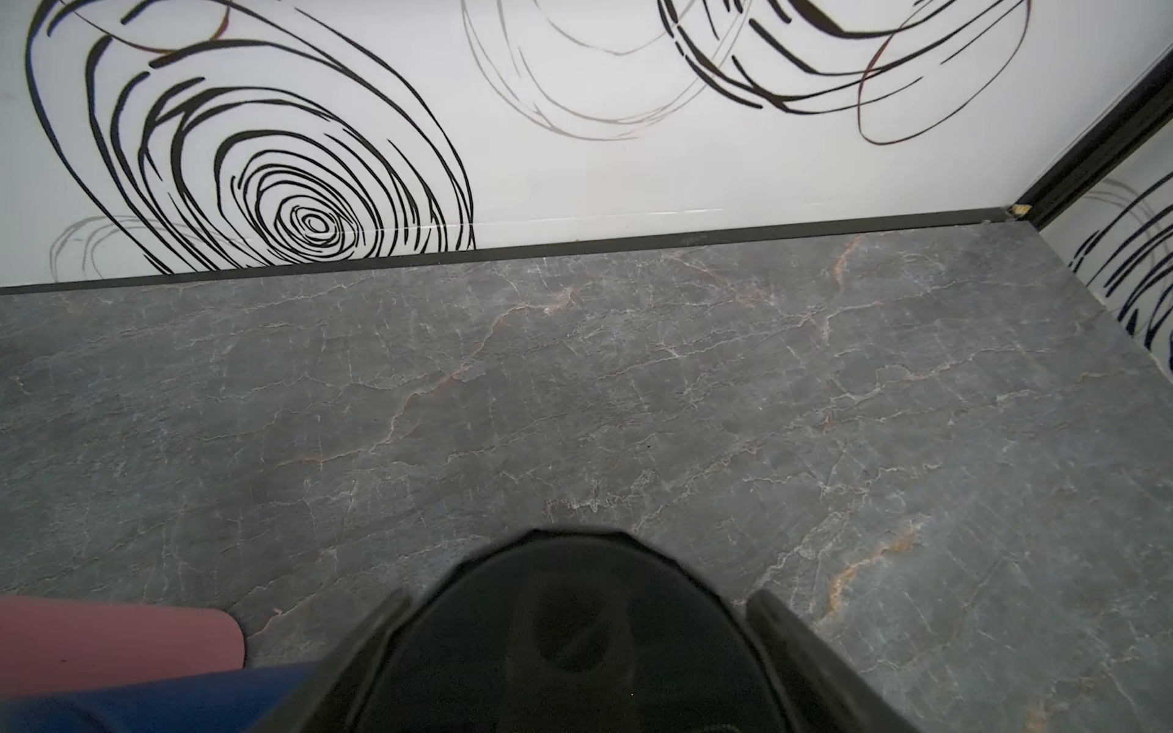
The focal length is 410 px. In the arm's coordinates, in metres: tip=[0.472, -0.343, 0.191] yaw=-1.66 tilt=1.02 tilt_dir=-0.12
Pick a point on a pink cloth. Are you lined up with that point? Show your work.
Pink cloth: pixel (144, 637)
Going straight down, the gripper lands at: (568, 624)
Gap right in the picture ≈ -0.196 m
Gap up in the picture ≈ -0.006 m
Picture right, in the arm's axes = (cos(yaw), sin(yaw)) = (cos(-1.66), sin(-1.66)) = (-0.089, -0.996)
Picture up, in the arm's axes = (-sin(yaw), cos(yaw)) = (0.996, -0.089)
Move = gap right * picture right + gap up * picture up = -0.196 * (-0.089, -0.996) + (-0.006) * (0.996, -0.089) = (0.011, 0.196) m
Goal = tip + move = (0.472, -0.343) + (0.011, 0.196) = (0.483, -0.147) m
Length of the move = sqrt(0.011^2 + 0.196^2) = 0.196 m
Lined up (within 0.02 m)? 0.196 >= 0.02, so no
